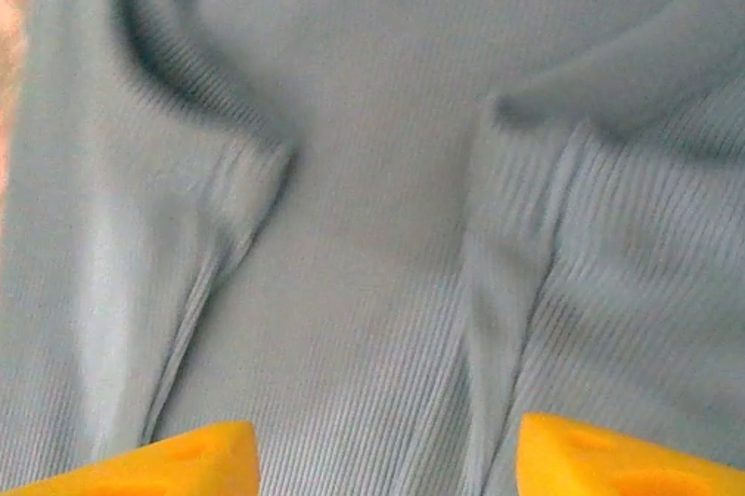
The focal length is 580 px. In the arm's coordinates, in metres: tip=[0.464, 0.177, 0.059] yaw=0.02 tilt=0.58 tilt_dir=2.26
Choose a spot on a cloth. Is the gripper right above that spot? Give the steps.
Cloth: pixel (397, 160)
Going straight down, the gripper lands at: (453, 382)
Error right in the image ≈ -0.011 m
Error up in the image ≈ 0.051 m
Image right, in the arm's axes = (cos(yaw), sin(yaw)) = (cos(0.02), sin(0.02)) = (1.000, 0.020)
Image up, in the arm's axes = (-sin(yaw), cos(yaw)) = (-0.020, 1.000)
Move = error right * image right + error up * image up = -0.011 * (1.000, 0.020) + 0.051 * (-0.020, 1.000) = (-0.012, 0.051) m
Target = tip + move = (0.464, 0.177) + (-0.012, 0.051) = (0.452, 0.228) m
Length of the move = sqrt((-0.012)^2 + 0.051^2) = 0.052 m
Lined up (within 0.02 m)? 0.052 >= 0.02, so no
